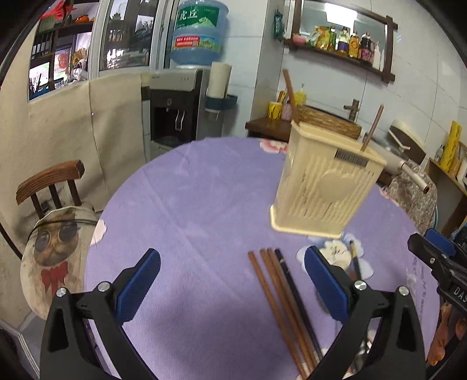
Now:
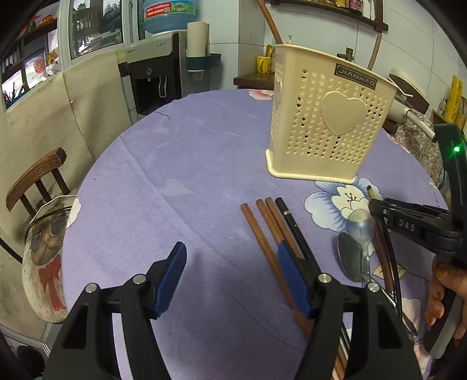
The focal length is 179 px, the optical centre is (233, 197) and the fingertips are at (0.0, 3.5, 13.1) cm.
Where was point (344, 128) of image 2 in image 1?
[335, 197]
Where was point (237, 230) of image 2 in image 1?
[244, 271]
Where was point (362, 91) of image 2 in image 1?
[355, 170]
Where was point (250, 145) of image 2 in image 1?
[258, 200]
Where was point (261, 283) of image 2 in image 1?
[259, 311]
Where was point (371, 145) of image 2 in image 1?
[358, 208]
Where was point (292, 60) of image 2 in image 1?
[303, 146]
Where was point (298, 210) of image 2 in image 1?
[291, 258]
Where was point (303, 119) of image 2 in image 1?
[305, 190]
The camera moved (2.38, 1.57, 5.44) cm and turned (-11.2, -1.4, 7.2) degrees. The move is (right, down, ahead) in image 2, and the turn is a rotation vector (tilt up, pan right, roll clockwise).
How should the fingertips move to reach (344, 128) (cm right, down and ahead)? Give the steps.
Match in image 1: (335, 197)
Lens distortion: too large to triangulate
Estimated depth ≈ 15.9 cm
Right of the camera ≈ 12.3 cm
Down from the camera ≈ -7.6 cm
Offset = (right, down, depth) - fingertips = (12.3, -7.6, 15.9) - (0.0, 3.5, 13.1) = (12.3, -11.1, 2.8) cm
Between the fingers? no
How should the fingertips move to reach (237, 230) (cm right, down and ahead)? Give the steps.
Match in image 1: (244, 271)
Lens distortion: too large to triangulate
Estimated depth ≈ 16.9 cm
Right of the camera = (x - centre x) · depth / focal length = (237 - 233) · 16.9 / 179 = 0.4 cm
Down from the camera = (y - centre y) · depth / focal length = (230 - 197) · 16.9 / 179 = 3.1 cm
Offset = (right, down, depth) - fingertips = (0.4, 3.1, 16.9) - (0.0, 3.5, 13.1) = (0.4, -0.4, 3.8) cm
Between the fingers? no
